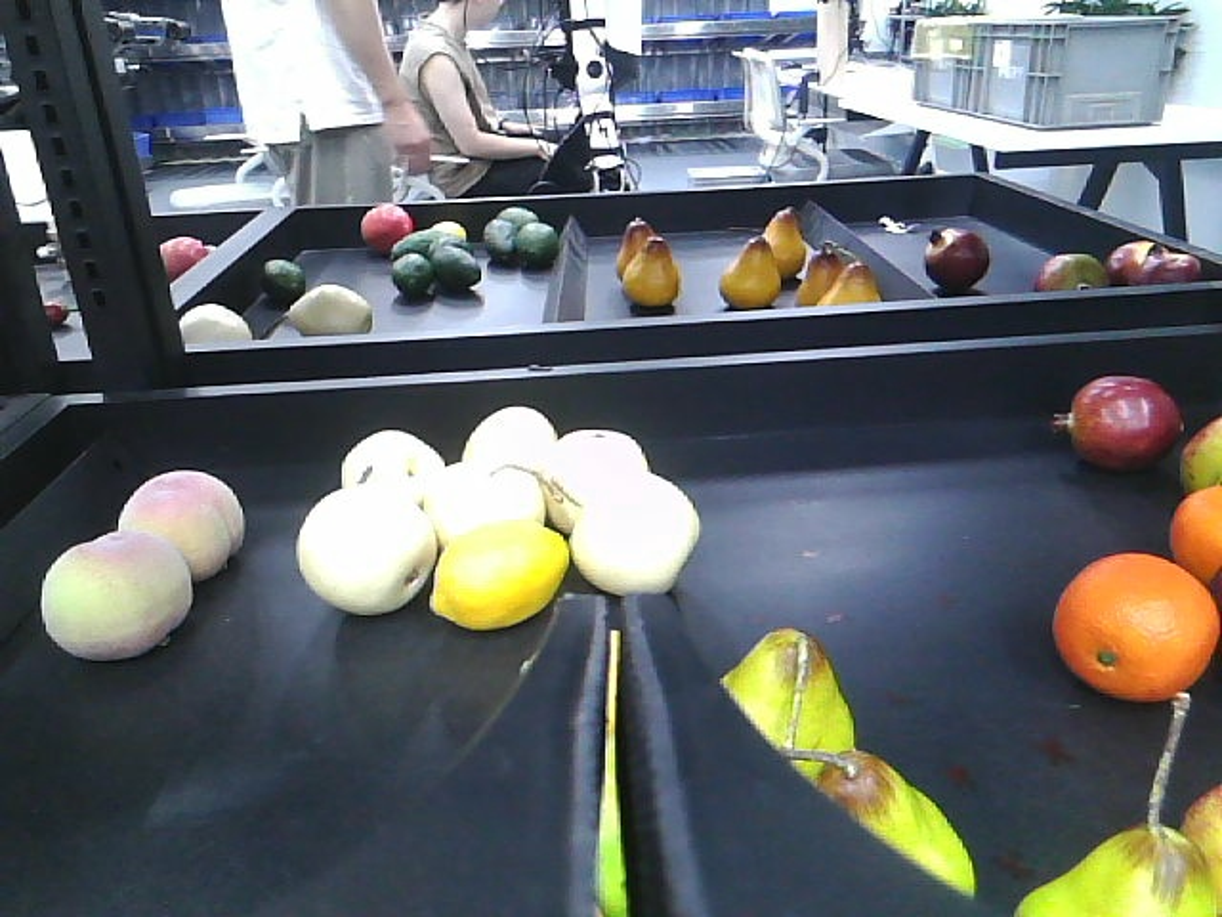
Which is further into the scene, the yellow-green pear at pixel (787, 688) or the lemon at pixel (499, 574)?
lemon
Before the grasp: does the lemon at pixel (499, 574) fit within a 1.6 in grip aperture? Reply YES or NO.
NO.
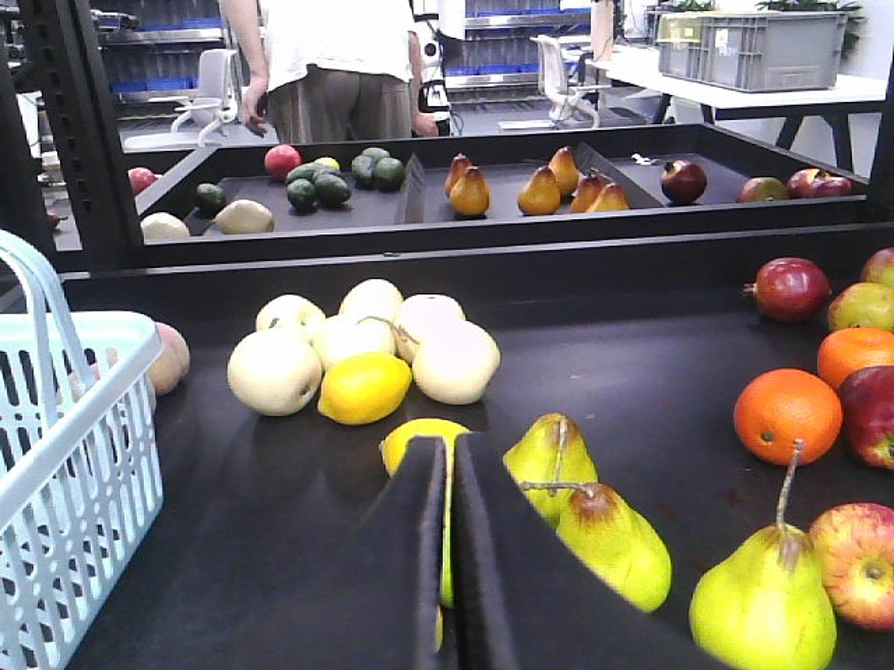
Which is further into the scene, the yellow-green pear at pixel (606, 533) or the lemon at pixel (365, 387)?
lemon
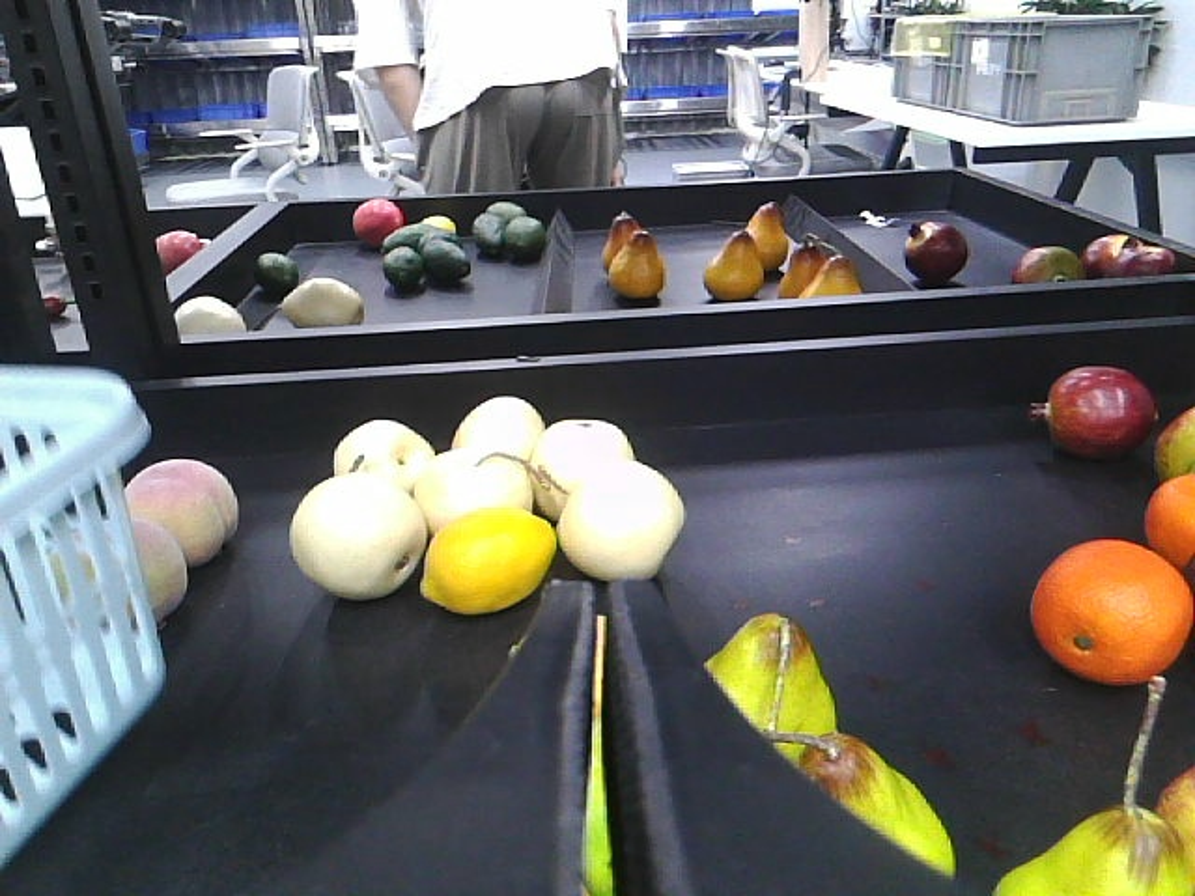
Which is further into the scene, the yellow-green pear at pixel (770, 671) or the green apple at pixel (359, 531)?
green apple
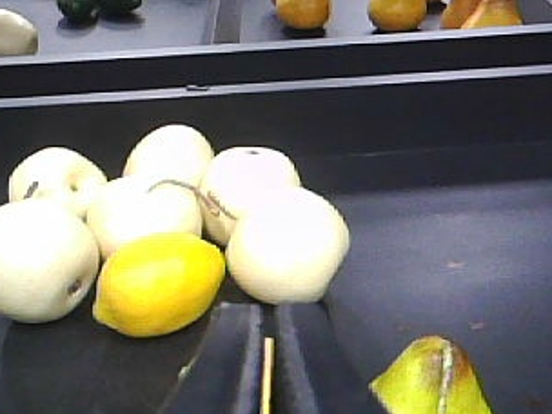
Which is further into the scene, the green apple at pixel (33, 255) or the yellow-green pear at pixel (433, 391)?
green apple
